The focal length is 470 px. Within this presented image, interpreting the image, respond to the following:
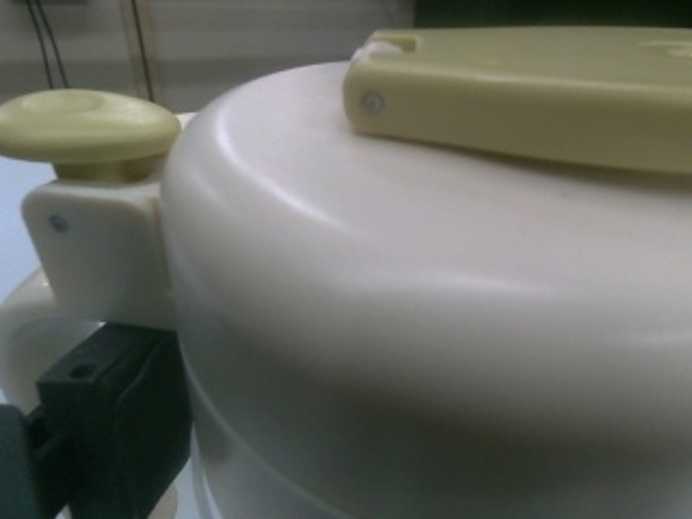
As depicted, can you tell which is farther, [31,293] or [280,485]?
[31,293]

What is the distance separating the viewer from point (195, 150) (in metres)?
0.07

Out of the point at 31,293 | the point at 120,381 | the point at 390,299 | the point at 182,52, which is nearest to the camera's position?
the point at 390,299

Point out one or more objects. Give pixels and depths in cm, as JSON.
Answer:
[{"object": "yellow knob", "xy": [83, 124], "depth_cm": 7.4}]

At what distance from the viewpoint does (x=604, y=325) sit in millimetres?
45

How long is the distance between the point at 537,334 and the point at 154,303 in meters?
0.06

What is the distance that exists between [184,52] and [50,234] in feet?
4.91

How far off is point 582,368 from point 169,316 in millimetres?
62

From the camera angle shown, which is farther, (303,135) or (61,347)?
(61,347)

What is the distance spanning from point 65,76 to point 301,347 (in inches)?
58.47

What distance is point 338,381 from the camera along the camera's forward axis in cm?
5.2

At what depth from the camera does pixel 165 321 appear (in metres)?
0.08

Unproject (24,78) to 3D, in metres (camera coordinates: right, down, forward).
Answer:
(-0.783, -0.443, 1.214)

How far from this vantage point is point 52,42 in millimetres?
1212

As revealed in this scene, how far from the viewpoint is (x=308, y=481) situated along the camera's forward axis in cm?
6.2

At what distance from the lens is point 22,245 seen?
251 mm

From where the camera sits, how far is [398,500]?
0.06m

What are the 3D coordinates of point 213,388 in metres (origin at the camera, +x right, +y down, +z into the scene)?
(-0.019, 0.018, 0.068)
